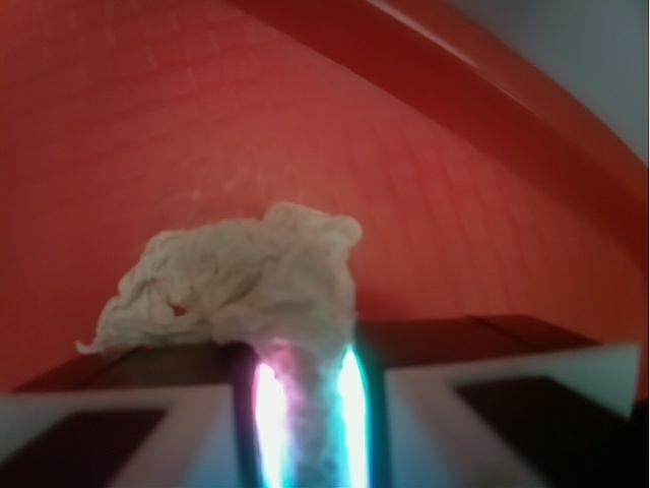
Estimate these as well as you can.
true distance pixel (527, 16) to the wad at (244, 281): 123 mm
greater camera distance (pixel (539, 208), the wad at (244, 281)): Pixel (539, 208)
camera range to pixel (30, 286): 82 mm
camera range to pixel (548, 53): 101 mm
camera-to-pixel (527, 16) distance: 100 mm
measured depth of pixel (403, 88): 95 mm
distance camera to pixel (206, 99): 87 mm
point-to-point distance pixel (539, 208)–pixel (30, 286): 150 mm
